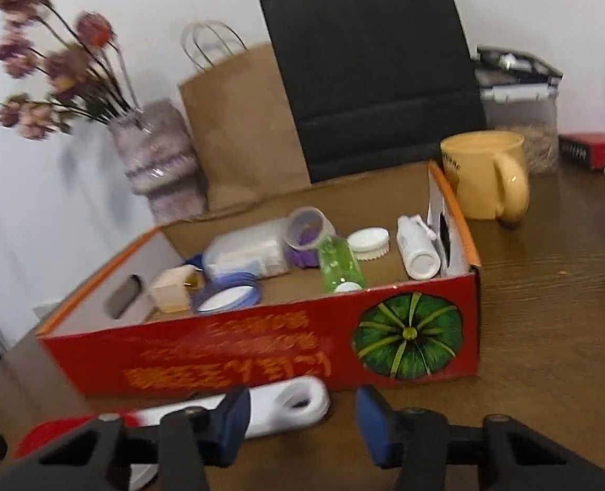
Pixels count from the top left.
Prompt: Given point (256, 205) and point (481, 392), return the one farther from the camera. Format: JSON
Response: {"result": "point (256, 205)"}

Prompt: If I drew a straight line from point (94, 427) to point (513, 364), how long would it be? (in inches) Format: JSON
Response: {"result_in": 8.4}

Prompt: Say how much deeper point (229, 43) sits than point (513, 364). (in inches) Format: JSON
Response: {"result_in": 15.8}

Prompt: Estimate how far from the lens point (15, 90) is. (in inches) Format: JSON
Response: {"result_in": 30.1}

